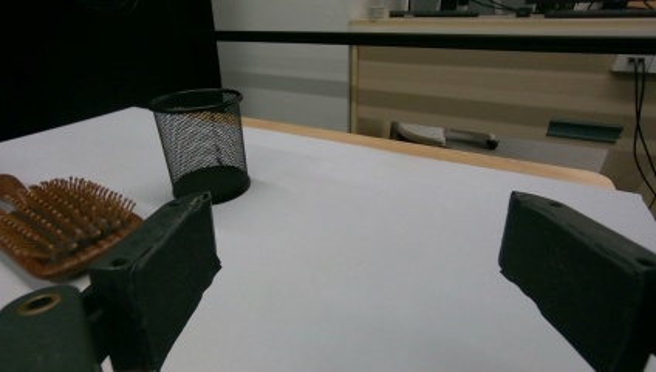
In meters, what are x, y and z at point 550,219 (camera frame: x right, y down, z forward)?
(0.055, 0.008, 0.082)

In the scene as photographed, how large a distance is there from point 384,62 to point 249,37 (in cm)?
55.7

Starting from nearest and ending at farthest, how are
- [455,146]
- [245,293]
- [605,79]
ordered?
[245,293]
[605,79]
[455,146]

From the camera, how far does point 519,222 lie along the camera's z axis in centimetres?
9.2

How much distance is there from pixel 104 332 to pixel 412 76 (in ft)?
4.825

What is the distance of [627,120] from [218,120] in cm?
138.0

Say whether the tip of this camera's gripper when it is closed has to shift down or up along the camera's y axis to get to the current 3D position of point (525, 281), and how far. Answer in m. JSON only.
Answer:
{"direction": "down", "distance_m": 0.018}

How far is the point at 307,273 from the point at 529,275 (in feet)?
0.587

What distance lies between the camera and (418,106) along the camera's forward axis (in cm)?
144.1

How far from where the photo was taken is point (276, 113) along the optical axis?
1.733 m

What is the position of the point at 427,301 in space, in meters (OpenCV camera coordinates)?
(0.068, 0.076, 0.224)

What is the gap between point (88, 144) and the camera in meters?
0.491

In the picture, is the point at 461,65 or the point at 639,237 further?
the point at 461,65

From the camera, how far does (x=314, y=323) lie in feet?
0.689

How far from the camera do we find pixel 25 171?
0.414m

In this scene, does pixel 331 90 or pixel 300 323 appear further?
pixel 331 90

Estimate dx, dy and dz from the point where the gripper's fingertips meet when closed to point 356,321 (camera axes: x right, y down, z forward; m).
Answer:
(0.010, 0.076, 0.098)

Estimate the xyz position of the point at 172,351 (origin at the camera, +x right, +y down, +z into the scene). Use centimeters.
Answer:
(-8.9, 9.5, 19.2)

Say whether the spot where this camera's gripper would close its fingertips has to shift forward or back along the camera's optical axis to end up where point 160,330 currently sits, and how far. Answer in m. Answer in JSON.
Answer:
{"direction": "back", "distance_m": 0.044}

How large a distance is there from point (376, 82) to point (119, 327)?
1519mm

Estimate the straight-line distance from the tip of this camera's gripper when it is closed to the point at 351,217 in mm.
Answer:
203

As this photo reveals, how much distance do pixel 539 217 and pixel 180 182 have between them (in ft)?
1.041

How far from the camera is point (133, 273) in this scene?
61 mm

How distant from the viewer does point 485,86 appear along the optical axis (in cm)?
128.3

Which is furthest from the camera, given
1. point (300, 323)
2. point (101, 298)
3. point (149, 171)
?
point (149, 171)

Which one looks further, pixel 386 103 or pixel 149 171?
pixel 386 103

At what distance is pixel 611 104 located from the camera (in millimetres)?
1121
